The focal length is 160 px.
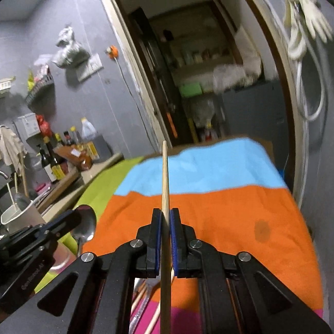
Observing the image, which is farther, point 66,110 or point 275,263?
point 66,110

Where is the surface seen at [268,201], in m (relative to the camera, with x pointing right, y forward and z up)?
(0.148, 0.193, -0.048)

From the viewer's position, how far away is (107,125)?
2.526ft

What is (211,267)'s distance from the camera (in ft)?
0.20

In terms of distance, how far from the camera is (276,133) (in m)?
0.91

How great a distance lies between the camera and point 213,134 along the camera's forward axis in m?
1.65

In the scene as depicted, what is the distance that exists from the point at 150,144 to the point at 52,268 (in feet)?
2.21

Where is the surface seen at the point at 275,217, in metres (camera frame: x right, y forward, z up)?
(0.145, 0.165, -0.065)

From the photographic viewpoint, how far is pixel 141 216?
0.27 m

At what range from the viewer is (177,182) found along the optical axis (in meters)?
0.32

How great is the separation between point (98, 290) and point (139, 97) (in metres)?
0.74

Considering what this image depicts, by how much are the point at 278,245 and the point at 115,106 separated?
79.7 cm

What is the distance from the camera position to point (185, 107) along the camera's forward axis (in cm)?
183.2

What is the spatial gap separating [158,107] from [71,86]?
537 mm

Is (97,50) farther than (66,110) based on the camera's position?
No

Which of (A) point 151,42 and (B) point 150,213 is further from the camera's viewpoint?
(A) point 151,42

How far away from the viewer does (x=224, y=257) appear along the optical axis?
2.67 inches
